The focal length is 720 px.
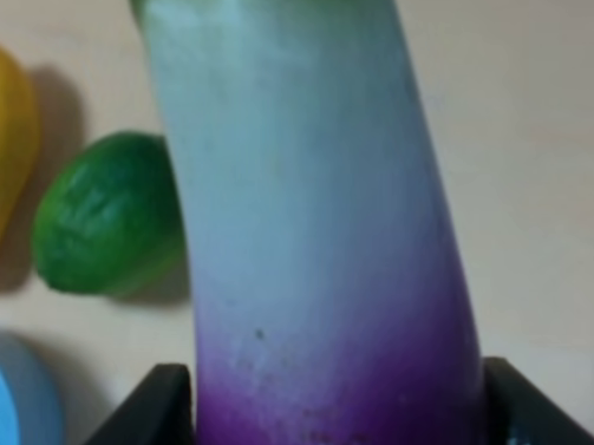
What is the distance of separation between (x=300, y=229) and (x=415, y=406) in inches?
1.06

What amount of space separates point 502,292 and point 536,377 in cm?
4.0

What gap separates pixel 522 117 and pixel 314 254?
0.888ft

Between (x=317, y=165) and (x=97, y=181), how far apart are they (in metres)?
0.228

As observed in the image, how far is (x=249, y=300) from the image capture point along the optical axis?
0.093 metres

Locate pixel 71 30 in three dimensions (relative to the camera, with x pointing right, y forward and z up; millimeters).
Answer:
(-116, 376, 99)

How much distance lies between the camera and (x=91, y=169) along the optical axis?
30.4cm

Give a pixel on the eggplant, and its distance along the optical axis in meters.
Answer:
(315, 242), 0.090 meters

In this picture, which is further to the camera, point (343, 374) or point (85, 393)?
point (85, 393)

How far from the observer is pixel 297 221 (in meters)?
0.091

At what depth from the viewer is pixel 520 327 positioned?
12.64 inches

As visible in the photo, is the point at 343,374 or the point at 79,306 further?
the point at 79,306

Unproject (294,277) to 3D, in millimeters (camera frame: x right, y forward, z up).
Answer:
(0, 91, -7)

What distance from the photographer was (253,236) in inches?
3.64

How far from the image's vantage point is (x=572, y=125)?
0.331m

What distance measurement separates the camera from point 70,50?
0.374 m

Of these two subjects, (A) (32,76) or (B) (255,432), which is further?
(A) (32,76)

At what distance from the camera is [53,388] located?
1.138 feet
